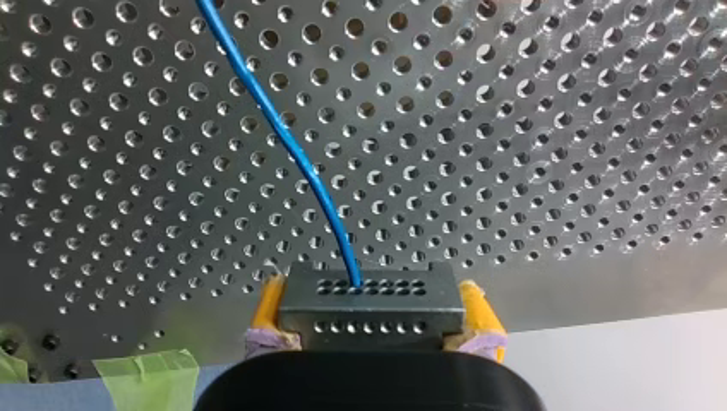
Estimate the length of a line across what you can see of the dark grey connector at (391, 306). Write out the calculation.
True size ≈ 3.7 cm
Endpoints: (280, 306), (462, 306)
Size in the image = 462 − 280 = 182 px
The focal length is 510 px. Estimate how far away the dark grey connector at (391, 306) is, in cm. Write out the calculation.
Distance from the camera = focal length × true size / size in the image = 510 × 3.7 / 182 = 10.4 cm
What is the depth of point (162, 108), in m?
0.26
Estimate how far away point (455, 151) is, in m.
0.27
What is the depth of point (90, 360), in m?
0.36
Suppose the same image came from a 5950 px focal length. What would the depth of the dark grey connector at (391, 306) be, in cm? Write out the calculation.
Distance from the camera = focal length × true size / size in the image = 5950 × 3.7 / 182 = 121.0 cm
